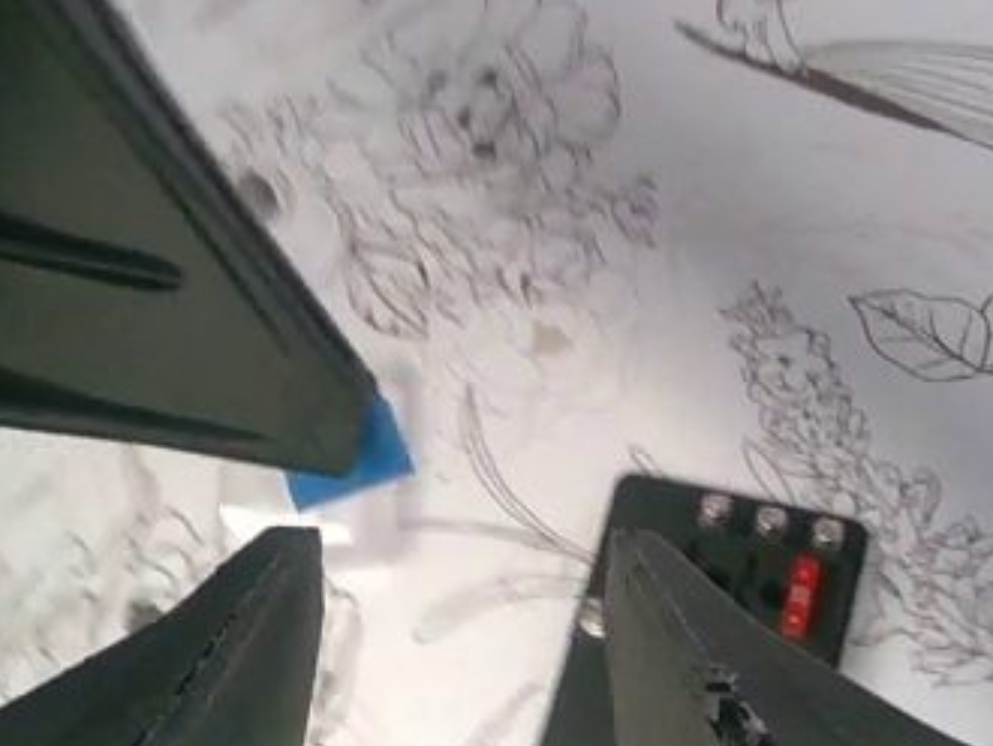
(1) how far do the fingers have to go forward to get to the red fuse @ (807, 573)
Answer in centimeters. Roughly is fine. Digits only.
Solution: 7
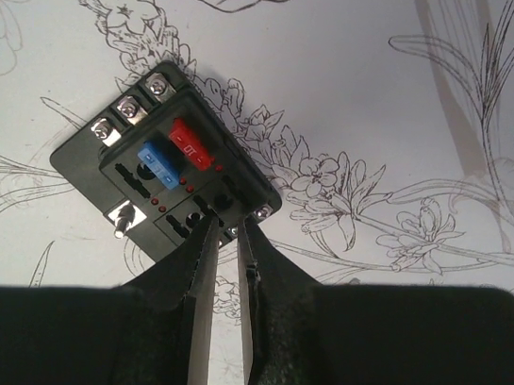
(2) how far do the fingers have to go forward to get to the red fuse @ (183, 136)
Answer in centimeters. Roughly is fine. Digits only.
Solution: 2
